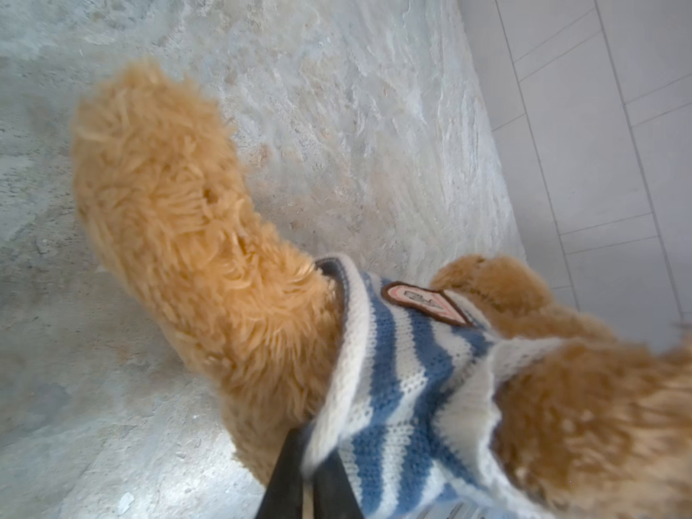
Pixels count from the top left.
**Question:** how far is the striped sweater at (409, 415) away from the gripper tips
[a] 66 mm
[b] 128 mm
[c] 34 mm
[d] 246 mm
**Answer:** c

